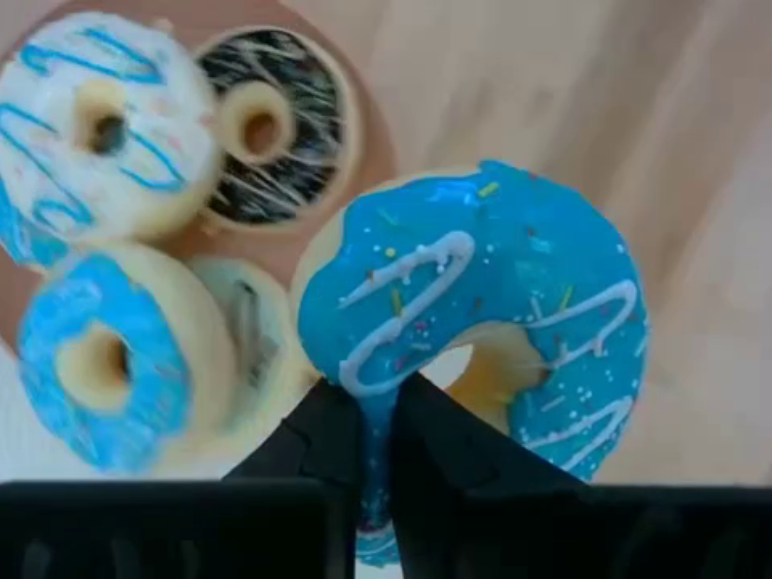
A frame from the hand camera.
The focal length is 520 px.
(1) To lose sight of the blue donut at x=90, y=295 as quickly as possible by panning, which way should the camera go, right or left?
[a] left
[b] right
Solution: b
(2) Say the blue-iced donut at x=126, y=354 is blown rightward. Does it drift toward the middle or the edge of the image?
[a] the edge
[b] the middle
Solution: b
